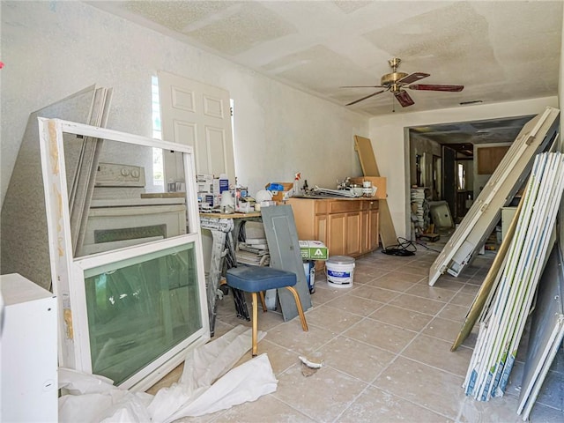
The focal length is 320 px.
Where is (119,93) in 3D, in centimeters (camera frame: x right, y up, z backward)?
(-129, 93, -254)

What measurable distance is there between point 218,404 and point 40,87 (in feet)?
7.43

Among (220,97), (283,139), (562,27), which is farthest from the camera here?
(283,139)

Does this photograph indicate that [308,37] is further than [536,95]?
No

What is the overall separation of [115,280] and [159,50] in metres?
2.10

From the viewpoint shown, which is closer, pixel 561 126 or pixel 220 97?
pixel 561 126

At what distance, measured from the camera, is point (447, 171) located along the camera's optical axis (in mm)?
9258

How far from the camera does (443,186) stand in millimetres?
8930

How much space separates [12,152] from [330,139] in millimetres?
3998

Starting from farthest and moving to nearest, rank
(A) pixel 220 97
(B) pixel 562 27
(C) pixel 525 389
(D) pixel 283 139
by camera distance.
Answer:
(D) pixel 283 139
(A) pixel 220 97
(B) pixel 562 27
(C) pixel 525 389

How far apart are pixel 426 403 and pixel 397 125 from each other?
513cm

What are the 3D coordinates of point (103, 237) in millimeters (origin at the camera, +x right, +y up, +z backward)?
(-954, -139, -1712)

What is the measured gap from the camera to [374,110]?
18.4ft

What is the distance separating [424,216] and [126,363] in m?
6.32

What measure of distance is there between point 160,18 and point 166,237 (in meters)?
1.75

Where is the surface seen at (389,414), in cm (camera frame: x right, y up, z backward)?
(52, -99, -155)

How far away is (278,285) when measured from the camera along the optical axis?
231 cm

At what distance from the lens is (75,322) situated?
55.9 inches

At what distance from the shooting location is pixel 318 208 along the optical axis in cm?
388

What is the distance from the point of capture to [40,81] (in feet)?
6.97

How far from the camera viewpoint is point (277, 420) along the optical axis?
152 centimetres

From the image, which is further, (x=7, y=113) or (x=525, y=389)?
(x=7, y=113)

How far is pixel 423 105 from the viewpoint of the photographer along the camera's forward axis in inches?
206
